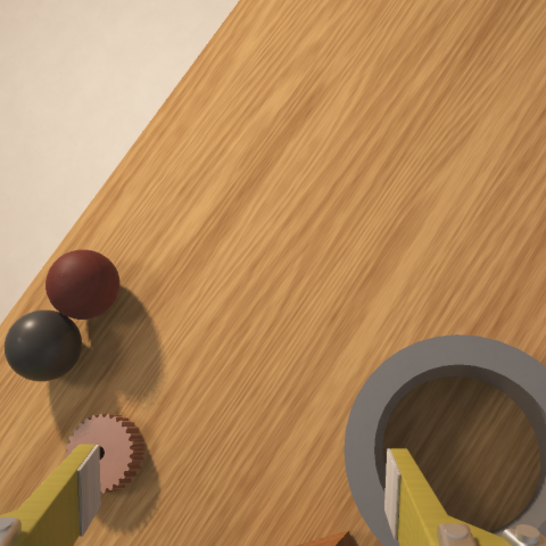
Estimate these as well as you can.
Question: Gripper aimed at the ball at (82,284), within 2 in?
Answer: No

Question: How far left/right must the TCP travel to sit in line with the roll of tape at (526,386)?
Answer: 12 cm right

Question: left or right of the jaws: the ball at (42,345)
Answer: Left

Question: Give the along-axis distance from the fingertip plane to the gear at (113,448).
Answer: Around 14 cm

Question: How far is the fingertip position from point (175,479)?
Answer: Around 17 cm

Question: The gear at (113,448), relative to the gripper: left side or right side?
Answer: Left

